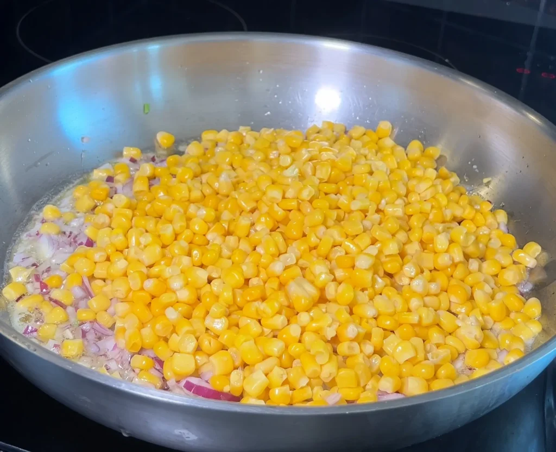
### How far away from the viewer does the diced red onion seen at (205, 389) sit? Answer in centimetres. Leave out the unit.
36.0

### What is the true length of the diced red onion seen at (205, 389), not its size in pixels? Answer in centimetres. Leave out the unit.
2.5

